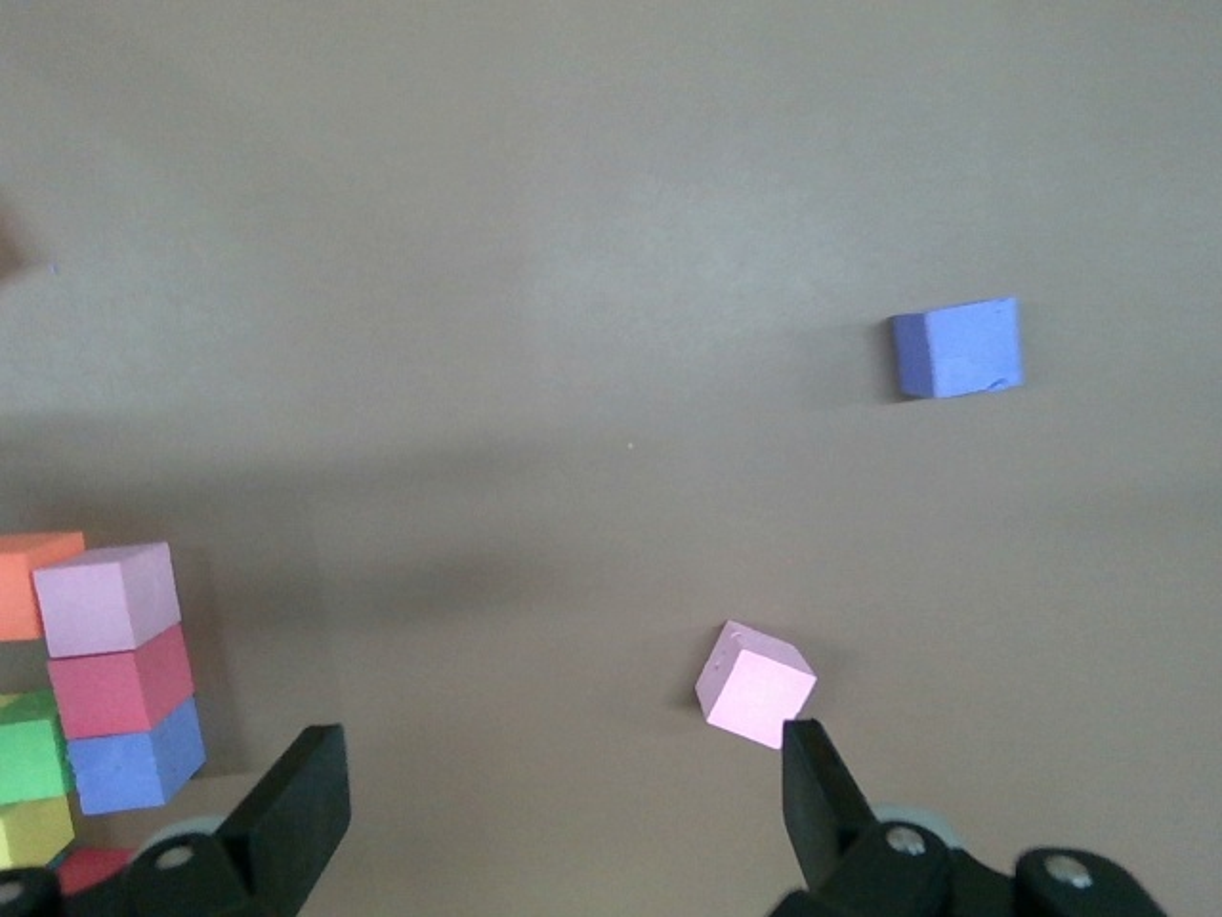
If sunlight bounced off a mirror at the pink block at pixel (757, 679) and landed on the green block at pixel (35, 772), which way in the frame would the reflected light travel, right or left?
Answer:
Left.
If I tell you to grab whichever is farther left in the image, which do you take, the pink block at pixel (757, 679) or the red block at pixel (111, 692)?
Answer:
The red block.
Which border of the image, right or left, is nearer to the red block at pixel (111, 692)?
Answer:
Left.
